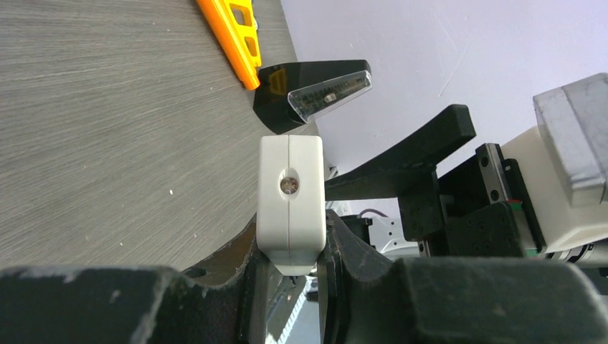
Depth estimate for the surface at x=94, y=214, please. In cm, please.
Looks like 27.4 cm.
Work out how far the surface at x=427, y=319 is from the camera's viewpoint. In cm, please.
3.2 cm or so.
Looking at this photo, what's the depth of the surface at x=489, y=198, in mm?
That's 172 mm.
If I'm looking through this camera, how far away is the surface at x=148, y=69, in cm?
Approximately 35.2 cm.
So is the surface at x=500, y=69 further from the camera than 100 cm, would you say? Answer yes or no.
no
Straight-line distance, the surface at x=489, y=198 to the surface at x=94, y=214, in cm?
30.9 cm
